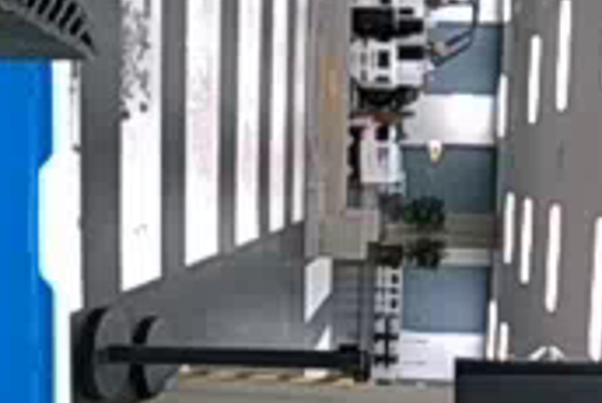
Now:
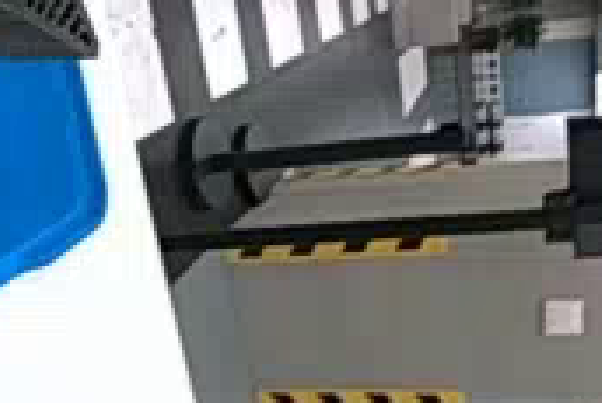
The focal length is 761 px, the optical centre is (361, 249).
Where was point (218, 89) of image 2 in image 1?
[130, 281]
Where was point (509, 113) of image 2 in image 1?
[405, 328]
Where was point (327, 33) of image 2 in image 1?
[242, 237]
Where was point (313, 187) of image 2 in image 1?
[206, 386]
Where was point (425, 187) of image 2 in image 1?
[316, 400]
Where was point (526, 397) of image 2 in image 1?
out of view
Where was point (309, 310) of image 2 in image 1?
out of view
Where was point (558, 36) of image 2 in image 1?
[458, 262]
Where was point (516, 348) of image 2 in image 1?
out of view
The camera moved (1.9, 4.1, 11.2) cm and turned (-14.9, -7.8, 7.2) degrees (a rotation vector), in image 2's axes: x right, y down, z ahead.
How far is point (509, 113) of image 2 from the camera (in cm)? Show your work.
Match in image 1: (405, 328)
Lens distortion: small
With the camera's turn undone = (405, 328) rotated by (14.9, 7.8, -7.2) degrees = (509, 116)
Disparity in y = 116 - 113 = 3 px, too small to triangulate
Depth by eye ~ 1209.0 cm
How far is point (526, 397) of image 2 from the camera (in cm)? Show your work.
Match in image 1: out of view, so can't triangulate
Depth by eye ~ 268.5 cm
